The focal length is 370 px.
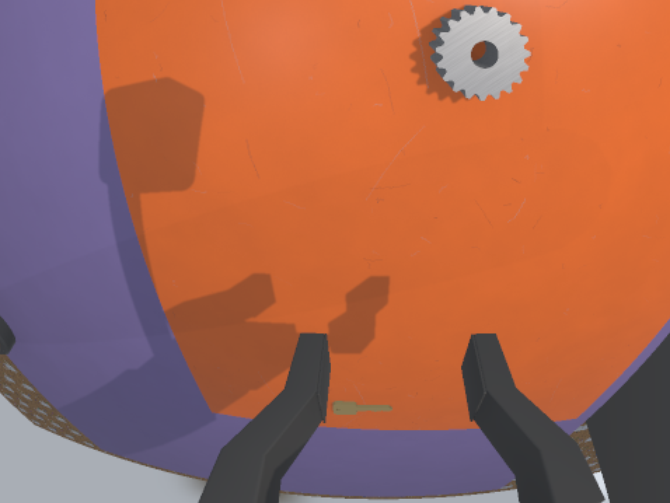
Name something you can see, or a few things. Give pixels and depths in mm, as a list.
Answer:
- key [356, 408]: 310 mm
- gear [495, 58]: 117 mm

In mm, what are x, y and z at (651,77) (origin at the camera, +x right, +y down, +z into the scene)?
(150, -84, 117)

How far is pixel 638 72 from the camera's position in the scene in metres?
0.118

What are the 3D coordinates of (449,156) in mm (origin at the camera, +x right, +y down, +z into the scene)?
(52, -44, 160)

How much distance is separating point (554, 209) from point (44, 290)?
0.385m

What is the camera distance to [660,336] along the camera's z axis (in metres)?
0.242

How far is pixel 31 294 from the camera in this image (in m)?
0.263

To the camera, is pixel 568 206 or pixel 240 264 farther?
pixel 240 264

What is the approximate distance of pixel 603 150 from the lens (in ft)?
0.481

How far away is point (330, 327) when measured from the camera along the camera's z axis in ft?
0.797

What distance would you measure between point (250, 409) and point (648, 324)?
1.232 ft

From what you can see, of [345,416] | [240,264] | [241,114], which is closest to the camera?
[241,114]

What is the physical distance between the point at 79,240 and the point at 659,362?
2.622 ft

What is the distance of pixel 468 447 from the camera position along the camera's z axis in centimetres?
38.4

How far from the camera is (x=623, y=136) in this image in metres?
0.140

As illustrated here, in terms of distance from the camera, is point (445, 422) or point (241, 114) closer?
point (241, 114)

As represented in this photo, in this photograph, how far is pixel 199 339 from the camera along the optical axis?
0.267 m

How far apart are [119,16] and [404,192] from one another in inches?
6.37
